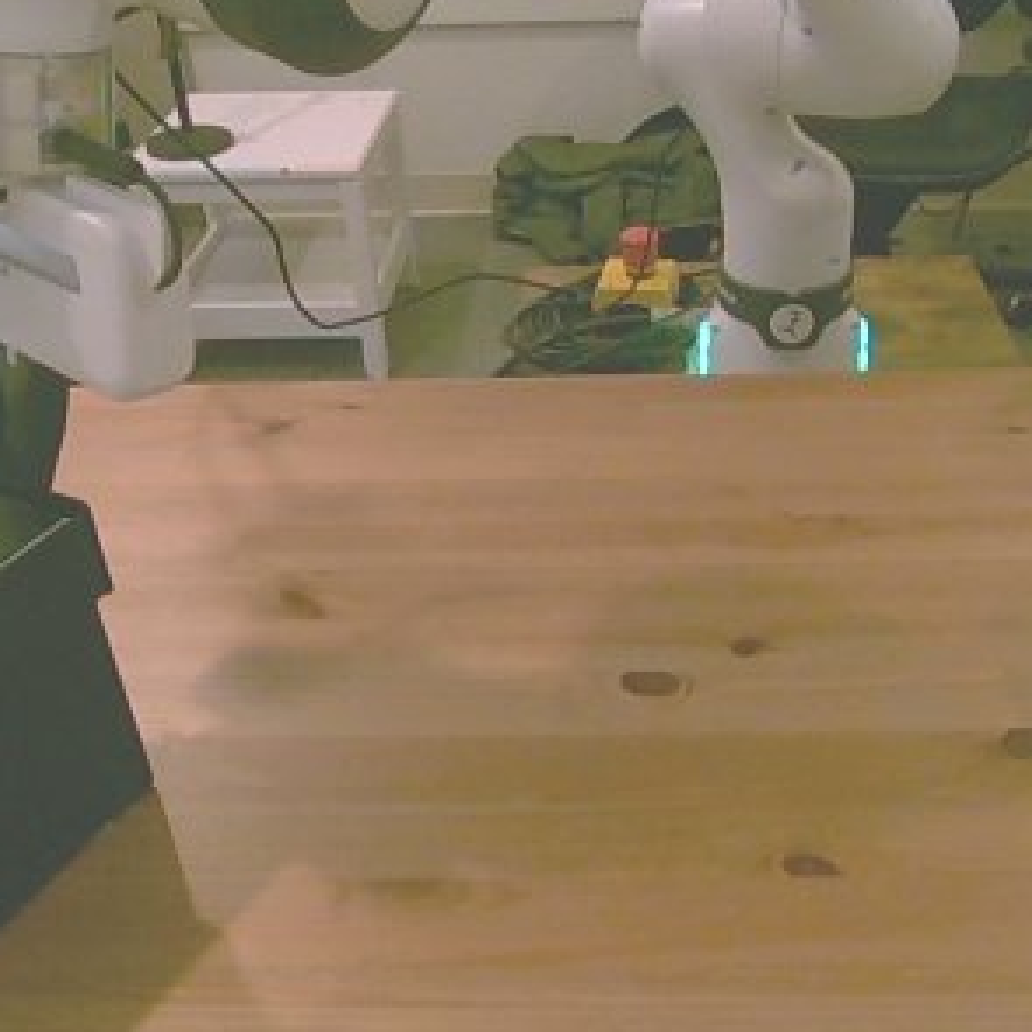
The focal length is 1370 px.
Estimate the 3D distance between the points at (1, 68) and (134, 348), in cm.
11.2
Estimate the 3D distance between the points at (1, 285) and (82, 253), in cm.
5.7
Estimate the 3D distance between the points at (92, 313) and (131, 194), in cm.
4.8
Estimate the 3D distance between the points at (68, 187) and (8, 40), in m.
0.06
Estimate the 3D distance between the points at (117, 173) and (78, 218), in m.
0.02
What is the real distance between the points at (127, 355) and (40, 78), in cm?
10.7
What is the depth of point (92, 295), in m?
0.53
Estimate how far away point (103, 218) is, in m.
0.51
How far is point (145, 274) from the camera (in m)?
0.52
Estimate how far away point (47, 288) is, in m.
0.54
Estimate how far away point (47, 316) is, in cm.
54.5
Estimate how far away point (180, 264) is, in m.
0.54
